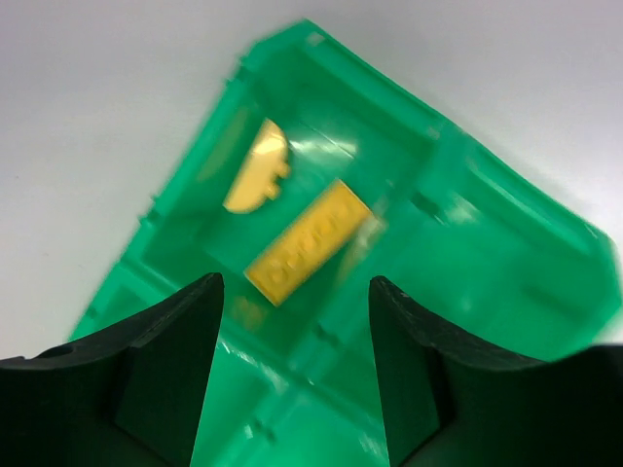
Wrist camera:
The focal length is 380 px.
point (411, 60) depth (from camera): 260mm
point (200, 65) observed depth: 269mm
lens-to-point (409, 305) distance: 108mm
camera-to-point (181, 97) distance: 273mm
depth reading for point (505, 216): 249mm
